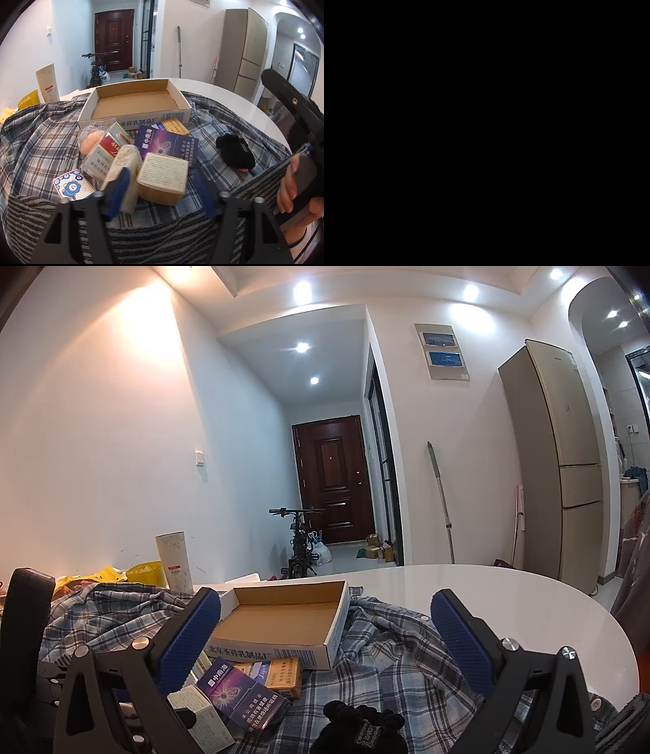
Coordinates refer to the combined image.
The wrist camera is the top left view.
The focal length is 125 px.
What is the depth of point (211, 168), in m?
0.189
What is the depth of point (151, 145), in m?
0.178
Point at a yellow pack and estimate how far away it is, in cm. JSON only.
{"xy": [175, 126], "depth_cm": 23.1}
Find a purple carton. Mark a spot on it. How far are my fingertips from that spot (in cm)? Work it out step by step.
Where the fingertips would meet: at (161, 169), depth: about 13.1 cm
Purple carton: at (168, 142), depth: about 18.3 cm
Forward = object depth - fingertip depth = 18.3 - 13.1 = 5.2 cm
Right of the fingertips: about 1.0 cm
Down from the fingertips: about -2.7 cm
Distance = sqrt(forward^2 + right^2 + down^2) = sqrt(5.2^2 + 1.0^2 + (-2.7)^2) = 5.9 cm
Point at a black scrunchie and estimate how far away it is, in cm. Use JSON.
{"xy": [235, 151], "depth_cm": 17.6}
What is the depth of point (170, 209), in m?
0.144
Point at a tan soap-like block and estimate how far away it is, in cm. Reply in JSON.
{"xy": [164, 178], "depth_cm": 12.3}
